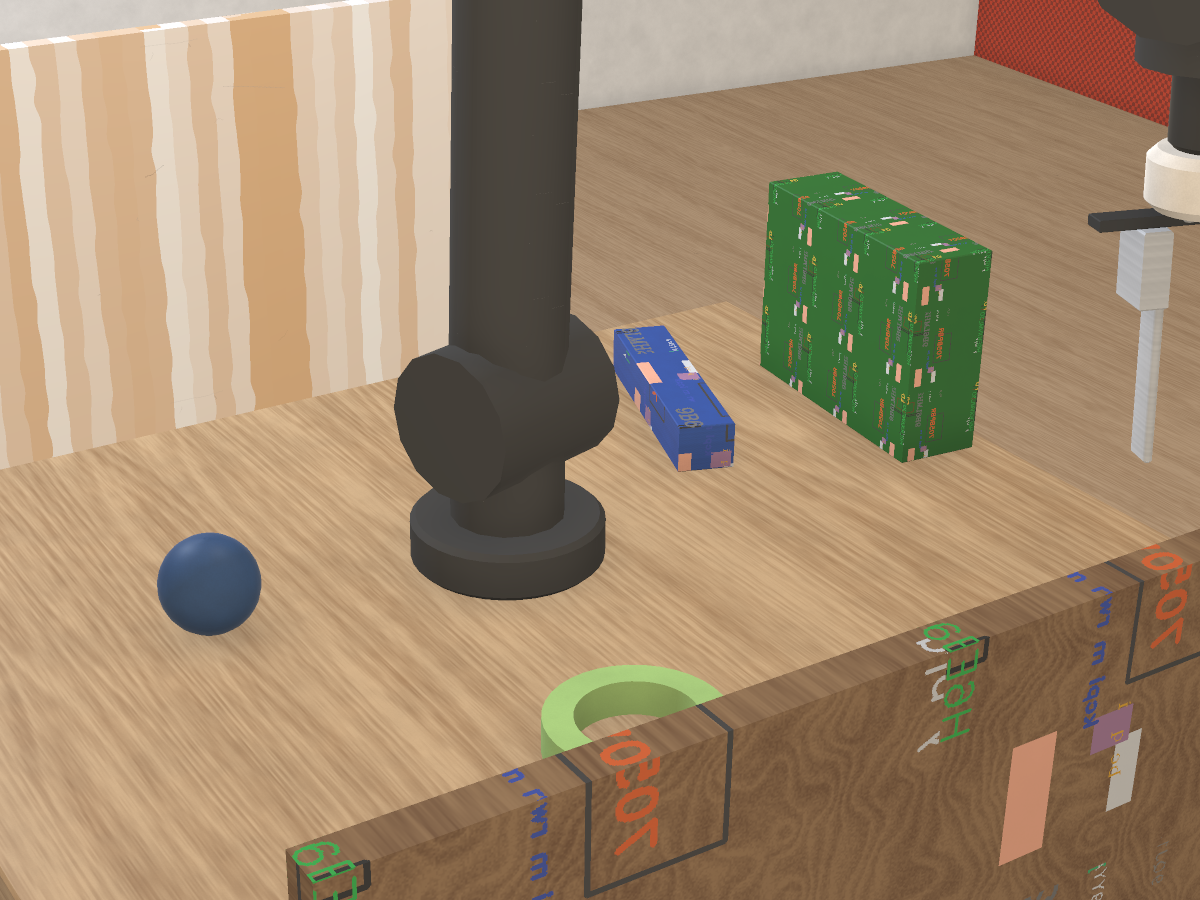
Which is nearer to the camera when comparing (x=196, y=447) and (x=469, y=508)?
(x=469, y=508)

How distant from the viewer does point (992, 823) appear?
827 mm

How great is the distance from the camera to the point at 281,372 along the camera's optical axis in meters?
2.025

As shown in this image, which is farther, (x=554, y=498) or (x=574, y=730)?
(x=554, y=498)

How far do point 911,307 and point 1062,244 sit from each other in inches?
108.28

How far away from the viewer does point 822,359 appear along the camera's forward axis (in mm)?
1646

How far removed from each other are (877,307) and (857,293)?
0.091ft

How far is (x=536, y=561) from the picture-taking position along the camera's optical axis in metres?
1.356

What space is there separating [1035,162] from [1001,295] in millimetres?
880

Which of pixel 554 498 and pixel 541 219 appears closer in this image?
pixel 541 219

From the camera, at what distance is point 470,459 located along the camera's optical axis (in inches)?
52.49

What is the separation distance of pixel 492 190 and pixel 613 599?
0.965 ft

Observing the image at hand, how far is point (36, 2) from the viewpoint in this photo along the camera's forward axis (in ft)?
13.934

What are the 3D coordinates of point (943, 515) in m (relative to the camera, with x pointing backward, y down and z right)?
(-1.492, 0.048, 0.253)

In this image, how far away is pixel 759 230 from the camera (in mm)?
4205

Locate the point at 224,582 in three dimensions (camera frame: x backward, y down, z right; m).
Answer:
(-1.287, 0.084, -0.238)

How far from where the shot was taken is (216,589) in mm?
1284
